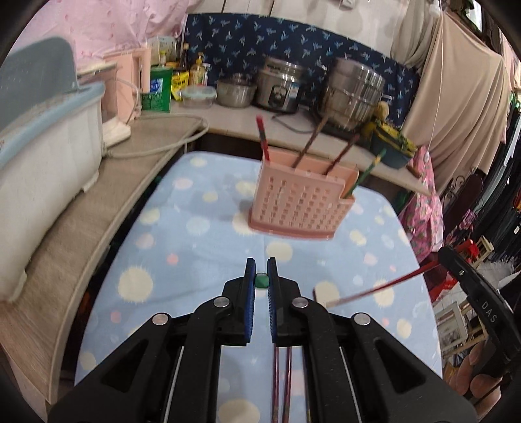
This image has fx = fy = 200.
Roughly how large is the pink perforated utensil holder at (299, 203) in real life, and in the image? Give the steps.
Real size ≈ 15.9 cm
Edge pixels: (295, 236), (314, 157)
Size in pixels = sqrt((314 - 295)^2 + (236 - 157)^2) = 81 px
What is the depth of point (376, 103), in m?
0.715
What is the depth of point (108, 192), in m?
0.290
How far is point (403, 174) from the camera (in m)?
0.782
